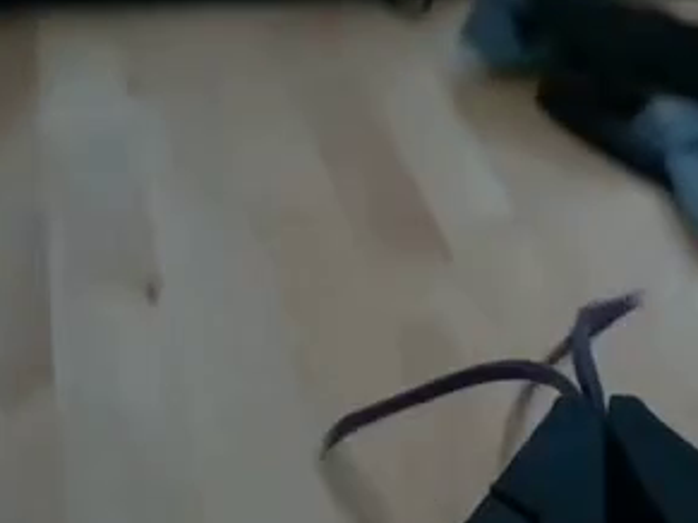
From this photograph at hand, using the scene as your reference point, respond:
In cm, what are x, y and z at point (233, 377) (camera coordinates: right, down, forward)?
(-4.3, 4.6, 32.4)

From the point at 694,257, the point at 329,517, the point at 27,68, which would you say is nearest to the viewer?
the point at 329,517

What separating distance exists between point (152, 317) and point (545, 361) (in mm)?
166

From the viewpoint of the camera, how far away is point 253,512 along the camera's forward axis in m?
0.283

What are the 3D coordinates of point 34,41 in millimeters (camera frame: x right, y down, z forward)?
(-170, -121, 487)

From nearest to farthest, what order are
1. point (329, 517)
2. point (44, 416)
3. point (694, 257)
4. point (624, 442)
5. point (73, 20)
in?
point (624, 442)
point (329, 517)
point (44, 416)
point (694, 257)
point (73, 20)

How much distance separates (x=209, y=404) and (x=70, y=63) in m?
0.247

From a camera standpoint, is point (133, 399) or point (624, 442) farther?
point (133, 399)

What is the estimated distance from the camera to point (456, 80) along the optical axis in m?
0.485

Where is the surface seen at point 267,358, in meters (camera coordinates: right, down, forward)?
(-0.031, 0.040, 0.331)

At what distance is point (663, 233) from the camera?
1.289 ft

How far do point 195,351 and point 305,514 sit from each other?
0.285ft

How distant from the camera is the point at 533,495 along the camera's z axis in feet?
0.234

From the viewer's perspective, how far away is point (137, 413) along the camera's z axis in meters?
0.312

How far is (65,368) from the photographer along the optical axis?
32.7cm

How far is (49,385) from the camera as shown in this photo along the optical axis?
0.321m

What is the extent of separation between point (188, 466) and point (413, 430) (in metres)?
0.083

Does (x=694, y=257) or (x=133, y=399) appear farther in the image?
(x=694, y=257)

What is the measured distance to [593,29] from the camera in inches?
18.08

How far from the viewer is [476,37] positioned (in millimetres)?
483

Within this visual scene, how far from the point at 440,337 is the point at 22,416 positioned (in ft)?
0.526

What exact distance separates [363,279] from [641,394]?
5.33 inches

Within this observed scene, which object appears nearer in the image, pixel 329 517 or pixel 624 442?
pixel 624 442
